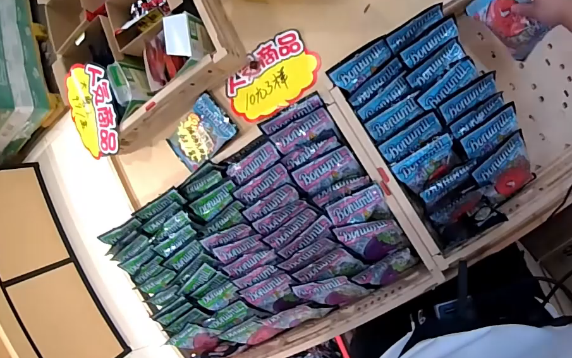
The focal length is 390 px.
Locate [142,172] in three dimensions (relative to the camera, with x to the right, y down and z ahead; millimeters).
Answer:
(-338, -5, 872)

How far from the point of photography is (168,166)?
0.852m

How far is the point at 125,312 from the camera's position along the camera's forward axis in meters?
1.741

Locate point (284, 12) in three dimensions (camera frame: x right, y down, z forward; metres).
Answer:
(-0.010, -0.331, 0.729)

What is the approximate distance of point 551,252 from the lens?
0.715 m

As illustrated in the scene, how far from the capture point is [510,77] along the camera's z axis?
623 mm

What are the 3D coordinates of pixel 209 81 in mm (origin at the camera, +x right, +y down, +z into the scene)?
(-158, -191, 755)

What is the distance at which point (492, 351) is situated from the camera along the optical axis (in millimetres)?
345

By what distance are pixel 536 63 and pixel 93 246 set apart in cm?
190.8

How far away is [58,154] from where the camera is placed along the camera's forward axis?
1.733 metres

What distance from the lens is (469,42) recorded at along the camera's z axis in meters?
0.635

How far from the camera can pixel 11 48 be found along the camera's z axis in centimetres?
138.0

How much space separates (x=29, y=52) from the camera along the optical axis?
1505 millimetres
